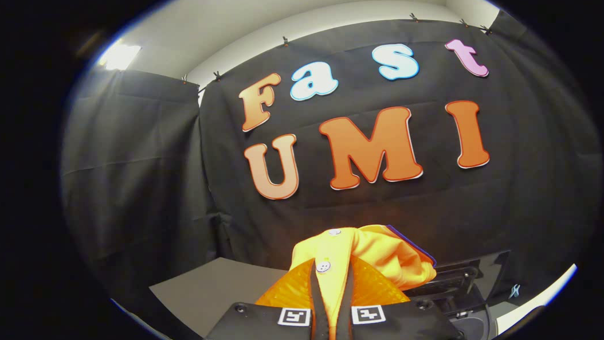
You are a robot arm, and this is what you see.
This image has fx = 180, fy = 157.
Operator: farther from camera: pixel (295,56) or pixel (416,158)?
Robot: pixel (295,56)
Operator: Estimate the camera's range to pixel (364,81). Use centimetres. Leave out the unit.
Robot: 70.2
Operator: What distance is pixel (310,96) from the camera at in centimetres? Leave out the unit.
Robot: 81.2
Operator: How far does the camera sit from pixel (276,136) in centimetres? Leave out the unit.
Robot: 88.1
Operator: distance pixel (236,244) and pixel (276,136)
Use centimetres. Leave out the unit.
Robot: 76.3
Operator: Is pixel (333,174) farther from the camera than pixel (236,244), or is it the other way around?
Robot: pixel (236,244)
